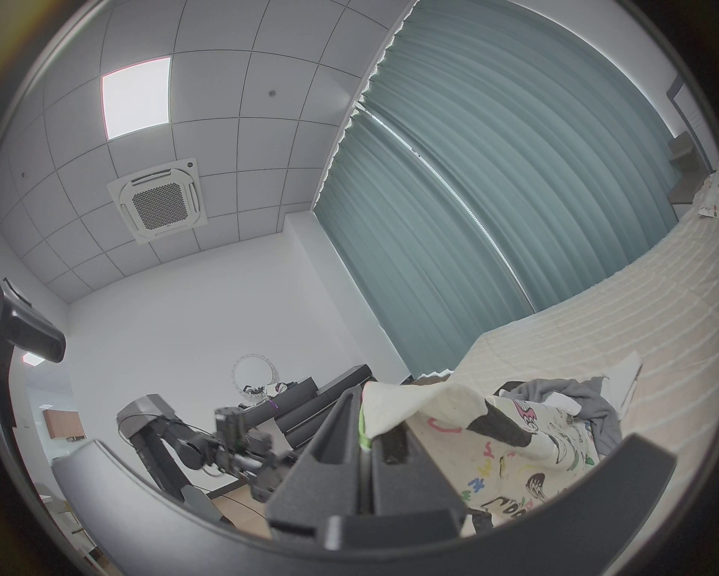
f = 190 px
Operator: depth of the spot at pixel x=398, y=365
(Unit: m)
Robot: 2.375 meters
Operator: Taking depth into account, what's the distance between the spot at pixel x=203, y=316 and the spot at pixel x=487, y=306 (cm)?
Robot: 299.5 centimeters
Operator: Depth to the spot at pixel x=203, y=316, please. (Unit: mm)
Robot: 1958 millimeters
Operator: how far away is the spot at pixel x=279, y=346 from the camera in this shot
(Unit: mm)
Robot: 2217 millimeters
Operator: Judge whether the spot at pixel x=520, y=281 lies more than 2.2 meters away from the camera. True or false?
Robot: false
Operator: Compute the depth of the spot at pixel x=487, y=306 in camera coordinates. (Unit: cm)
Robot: 139.1 centimeters
